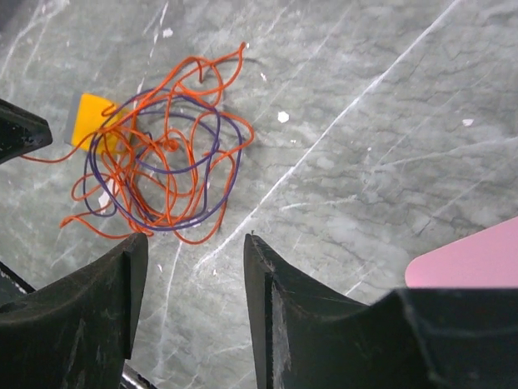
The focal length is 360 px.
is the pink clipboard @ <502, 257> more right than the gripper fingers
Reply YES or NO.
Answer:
YES.
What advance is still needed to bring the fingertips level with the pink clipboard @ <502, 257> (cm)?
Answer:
1.0
